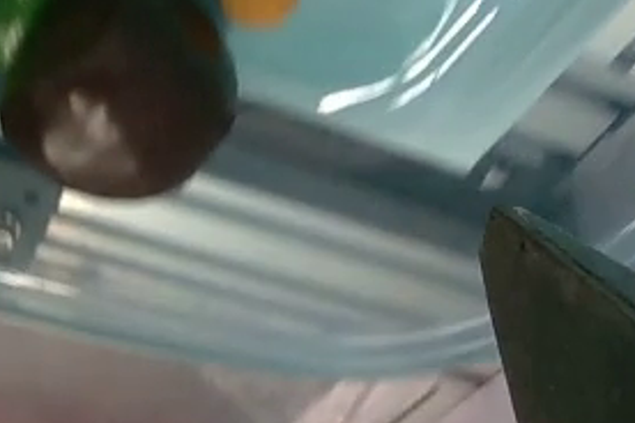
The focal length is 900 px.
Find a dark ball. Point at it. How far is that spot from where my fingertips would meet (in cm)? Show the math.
Where the fingertips would meet: at (231, 213), depth ≈ 14.9 cm
Dark ball: at (118, 79), depth ≈ 23.0 cm
Ahead = object depth - fingertip depth = 23.0 - 14.9 = 8.1 cm
Right of the fingertips ≈ -2.9 cm
Down from the fingertips ≈ -2.5 cm
Total distance = sqrt(ahead^2 + right^2 + down^2) = sqrt(8.1^2 + (-2.9)^2 + (-2.5)^2) = 9.0 cm
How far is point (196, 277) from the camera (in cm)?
37.2
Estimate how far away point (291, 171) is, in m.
0.329
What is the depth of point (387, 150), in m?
0.322
